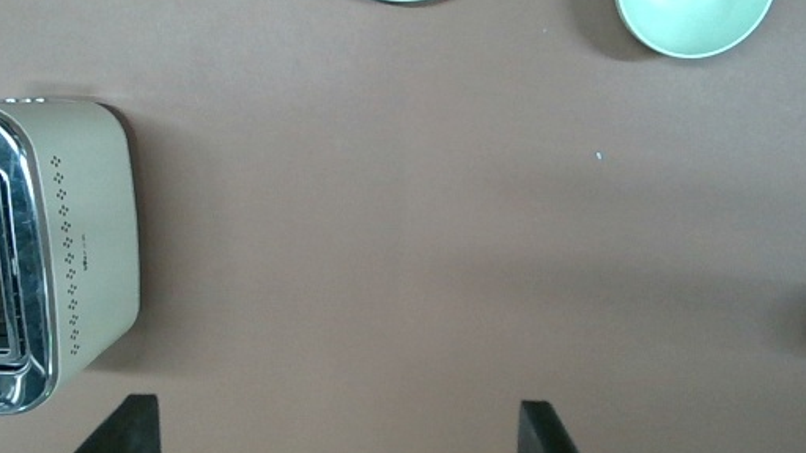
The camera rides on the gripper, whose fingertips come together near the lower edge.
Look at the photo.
The camera sees the toaster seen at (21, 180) at a depth of 45.2 cm.
Relative to the end effector, the toaster falls on the left.
In this camera frame, the fingers aim at the toaster once they move up.
